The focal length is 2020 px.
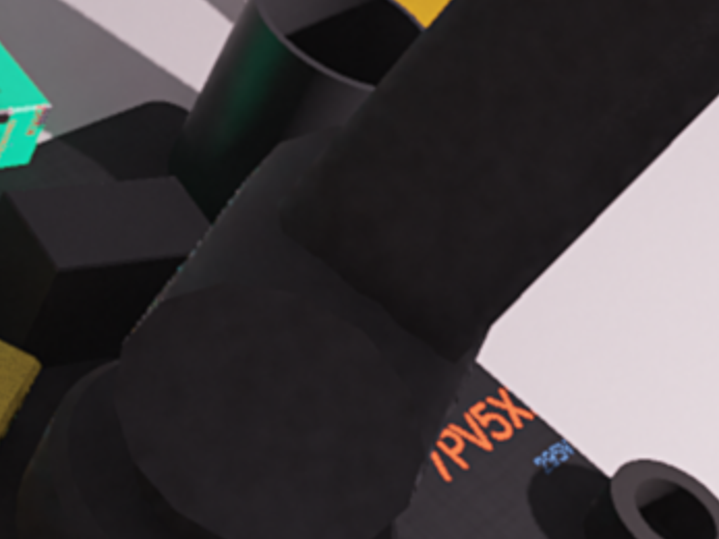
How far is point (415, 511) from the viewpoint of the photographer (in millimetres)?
645

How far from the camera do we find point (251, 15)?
0.677 m

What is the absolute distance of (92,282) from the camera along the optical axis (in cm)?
59.9

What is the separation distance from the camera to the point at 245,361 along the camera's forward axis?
19.27 inches

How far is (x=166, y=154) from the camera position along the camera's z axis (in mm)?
729

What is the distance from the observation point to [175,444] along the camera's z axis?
50.9 cm

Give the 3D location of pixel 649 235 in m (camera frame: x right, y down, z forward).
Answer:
(0.120, -0.014, 0.836)

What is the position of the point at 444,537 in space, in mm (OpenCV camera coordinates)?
(27, 85, 641)

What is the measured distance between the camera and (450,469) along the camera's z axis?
66.8 cm

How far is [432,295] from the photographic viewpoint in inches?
18.95

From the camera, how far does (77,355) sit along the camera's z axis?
62.3cm

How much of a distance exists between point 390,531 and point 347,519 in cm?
7.6

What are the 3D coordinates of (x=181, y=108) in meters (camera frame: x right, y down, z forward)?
(-0.066, -0.059, 0.754)
